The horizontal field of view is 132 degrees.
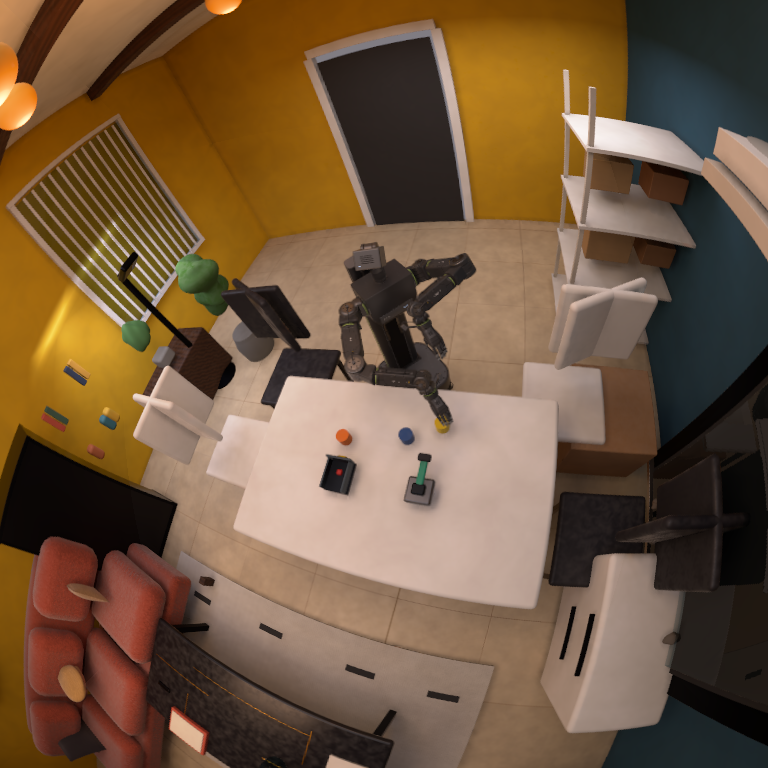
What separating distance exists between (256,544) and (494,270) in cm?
317.8

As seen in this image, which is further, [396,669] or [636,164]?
[636,164]

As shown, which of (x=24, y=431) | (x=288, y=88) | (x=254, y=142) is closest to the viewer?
(x=24, y=431)

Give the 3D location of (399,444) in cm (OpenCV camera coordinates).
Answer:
(7.4, 28.9, 157.4)

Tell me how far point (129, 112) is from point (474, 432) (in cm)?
429.4

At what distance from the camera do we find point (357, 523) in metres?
1.426

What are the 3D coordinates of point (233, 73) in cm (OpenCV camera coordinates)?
(-160.9, -332.0, 218.3)

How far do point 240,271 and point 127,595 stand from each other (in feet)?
12.923

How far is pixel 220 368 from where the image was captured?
3125 millimetres

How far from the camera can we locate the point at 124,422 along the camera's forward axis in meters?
2.635

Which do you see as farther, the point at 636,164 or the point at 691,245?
the point at 636,164

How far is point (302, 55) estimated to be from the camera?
79.67 inches

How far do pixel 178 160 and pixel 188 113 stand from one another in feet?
2.268

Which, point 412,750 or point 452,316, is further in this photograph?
point 452,316

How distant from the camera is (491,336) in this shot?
102.39 inches

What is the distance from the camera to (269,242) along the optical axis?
440.9 centimetres

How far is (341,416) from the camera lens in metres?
1.737

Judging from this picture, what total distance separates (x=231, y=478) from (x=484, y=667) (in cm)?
200.0

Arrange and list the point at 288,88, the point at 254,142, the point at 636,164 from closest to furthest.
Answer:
the point at 636,164
the point at 288,88
the point at 254,142

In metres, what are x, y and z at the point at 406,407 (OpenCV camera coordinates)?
(0.113, 0.118, 1.665)

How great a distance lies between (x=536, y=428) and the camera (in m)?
1.428

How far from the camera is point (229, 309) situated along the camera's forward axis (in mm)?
3794

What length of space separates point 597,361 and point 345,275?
262.9 cm
